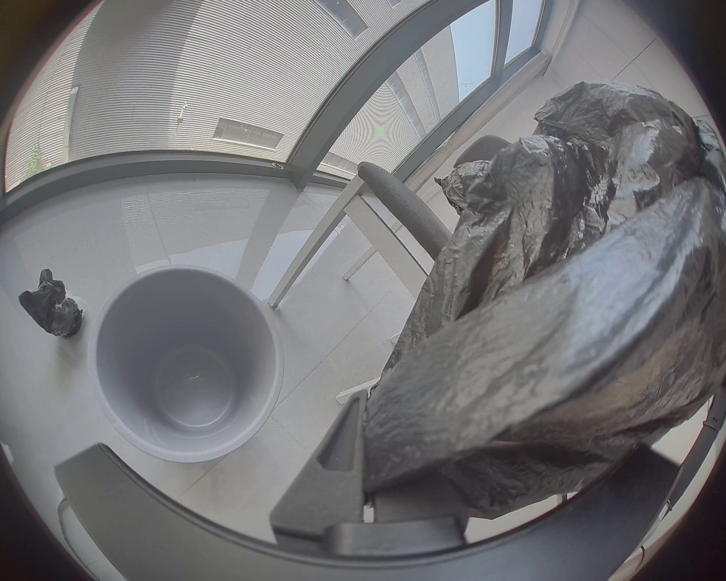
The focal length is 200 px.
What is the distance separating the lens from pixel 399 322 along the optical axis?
36.81 inches
